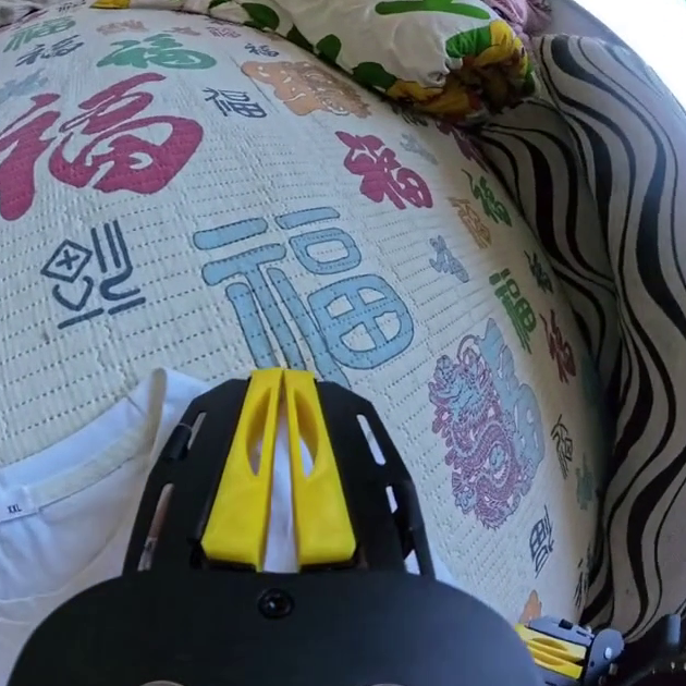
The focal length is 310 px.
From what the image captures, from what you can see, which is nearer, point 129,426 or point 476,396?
point 129,426

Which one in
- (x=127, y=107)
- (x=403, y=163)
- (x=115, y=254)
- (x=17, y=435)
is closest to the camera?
(x=17, y=435)

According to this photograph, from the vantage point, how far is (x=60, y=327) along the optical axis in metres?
0.129

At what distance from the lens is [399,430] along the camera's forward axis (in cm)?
22.3

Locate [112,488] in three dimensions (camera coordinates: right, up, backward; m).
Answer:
(-0.117, -0.076, -0.117)

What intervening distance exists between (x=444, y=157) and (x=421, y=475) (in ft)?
1.677

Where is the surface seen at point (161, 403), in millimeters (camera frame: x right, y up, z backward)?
(-96, -32, -141)

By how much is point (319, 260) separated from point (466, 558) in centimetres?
28.0

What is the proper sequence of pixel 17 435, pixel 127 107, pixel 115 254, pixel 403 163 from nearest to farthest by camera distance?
pixel 17 435 < pixel 115 254 < pixel 127 107 < pixel 403 163

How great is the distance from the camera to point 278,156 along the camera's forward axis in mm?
270

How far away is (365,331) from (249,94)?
0.334 metres

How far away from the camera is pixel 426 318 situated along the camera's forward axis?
0.284 metres

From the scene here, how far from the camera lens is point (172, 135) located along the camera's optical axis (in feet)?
0.710

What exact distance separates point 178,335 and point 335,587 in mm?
164

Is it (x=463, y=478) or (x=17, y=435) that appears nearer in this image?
(x=17, y=435)

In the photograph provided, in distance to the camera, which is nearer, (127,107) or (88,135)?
(88,135)

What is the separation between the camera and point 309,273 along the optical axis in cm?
23.2

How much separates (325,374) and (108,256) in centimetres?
16.9

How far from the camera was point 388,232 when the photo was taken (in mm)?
303

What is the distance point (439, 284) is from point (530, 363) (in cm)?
18.4

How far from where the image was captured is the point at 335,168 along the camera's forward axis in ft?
1.001

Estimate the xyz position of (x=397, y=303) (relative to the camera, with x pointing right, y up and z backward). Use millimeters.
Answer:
(49, 35, -272)

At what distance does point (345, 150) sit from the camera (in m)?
0.330
